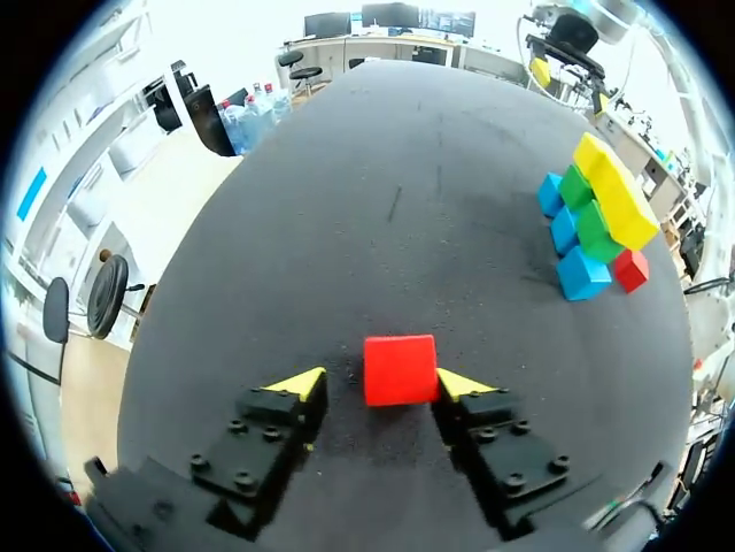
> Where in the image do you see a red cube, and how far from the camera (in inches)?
(401, 368), 4 inches
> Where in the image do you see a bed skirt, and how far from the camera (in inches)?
I can't answer that: there isn't a bed skirt in the photo.
